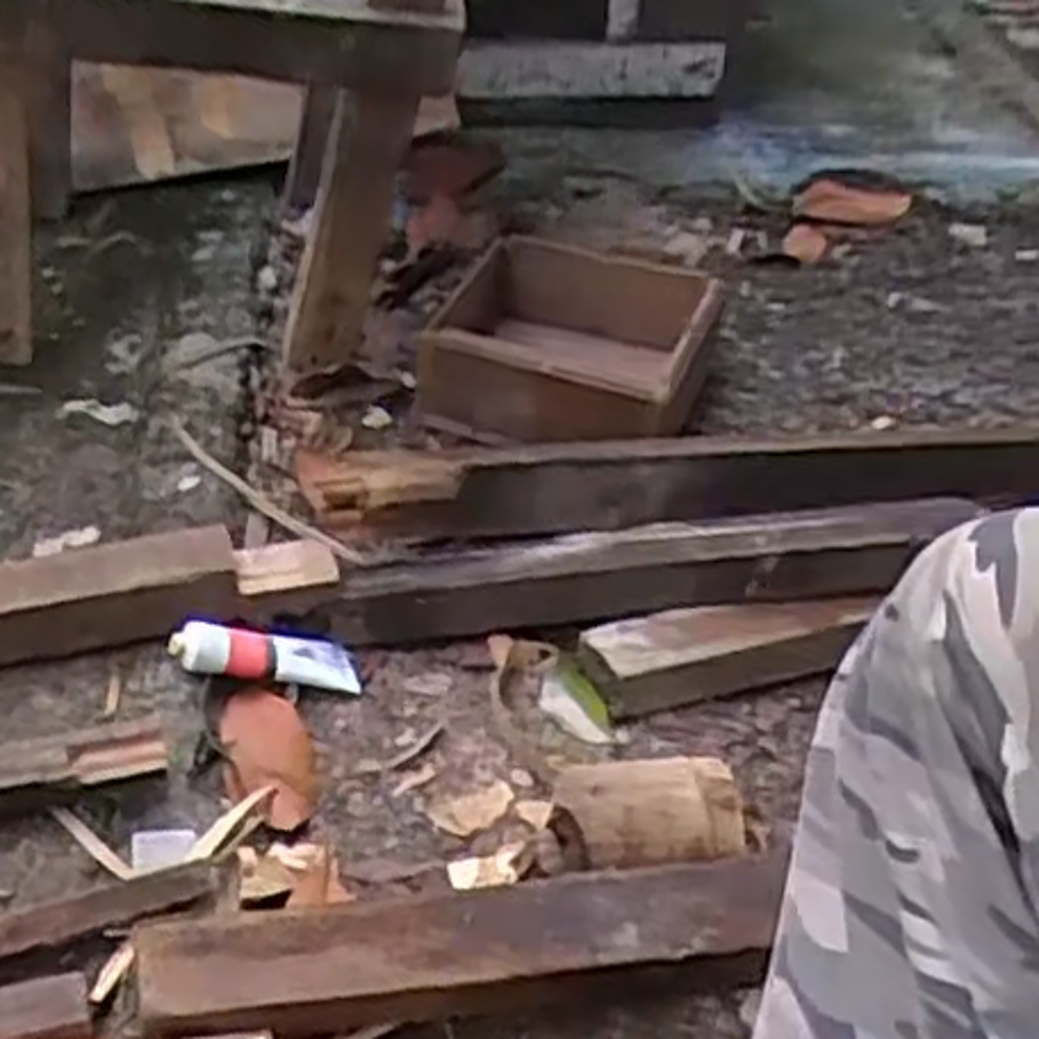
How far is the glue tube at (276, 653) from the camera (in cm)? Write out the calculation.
Edges: (168, 643), (355, 668)
Actual size ≈ 13.3 cm
Size in the image = √((355 − 168)² + (668 − 643)²) = 189 px
Focal length ≈ 1380 px
Distance from the camera = focal length × actual size / size in the image = 1380 × 13.3 / 189 = 97.1 cm
